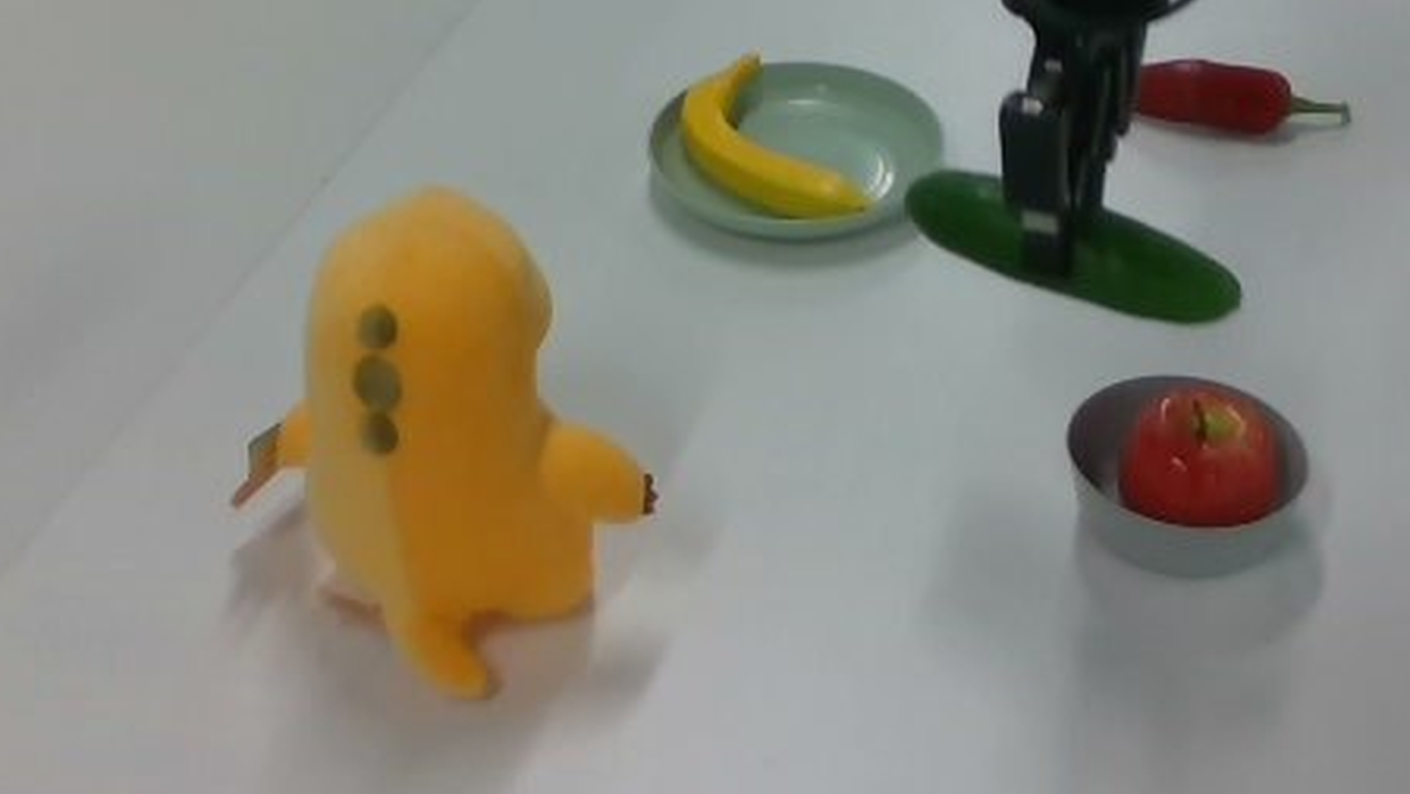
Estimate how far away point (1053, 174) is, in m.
0.850
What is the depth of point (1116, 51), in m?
0.886
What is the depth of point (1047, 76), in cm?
85.5
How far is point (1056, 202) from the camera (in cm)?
86.1
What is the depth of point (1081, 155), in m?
0.874
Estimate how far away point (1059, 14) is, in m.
0.842
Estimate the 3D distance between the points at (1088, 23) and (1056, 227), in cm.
10.1
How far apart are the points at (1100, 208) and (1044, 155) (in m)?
0.105
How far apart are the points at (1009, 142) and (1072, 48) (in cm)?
4.9
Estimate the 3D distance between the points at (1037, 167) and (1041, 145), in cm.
1.3
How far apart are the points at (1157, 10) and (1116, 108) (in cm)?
6.8
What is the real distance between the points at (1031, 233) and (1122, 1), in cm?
12.1
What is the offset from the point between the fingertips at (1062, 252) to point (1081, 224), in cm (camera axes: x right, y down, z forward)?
1.3, -1.4, 1.3
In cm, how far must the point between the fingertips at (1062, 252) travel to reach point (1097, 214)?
2.7
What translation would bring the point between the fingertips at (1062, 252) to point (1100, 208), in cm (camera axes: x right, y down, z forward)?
2.0, -2.1, 0.4
